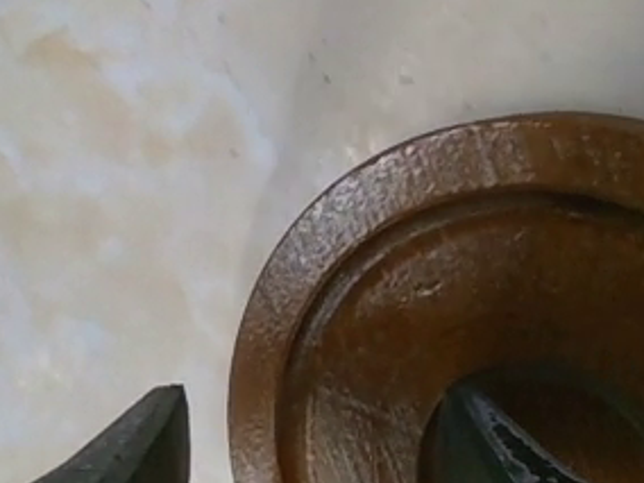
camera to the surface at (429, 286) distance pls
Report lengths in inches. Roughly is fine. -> 6
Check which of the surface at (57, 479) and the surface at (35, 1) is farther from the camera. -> surface at (35, 1)
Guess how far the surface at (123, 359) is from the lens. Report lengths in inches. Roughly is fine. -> 8
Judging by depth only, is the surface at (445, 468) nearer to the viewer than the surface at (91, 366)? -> Yes.
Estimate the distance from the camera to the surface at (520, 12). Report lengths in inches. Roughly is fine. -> 5
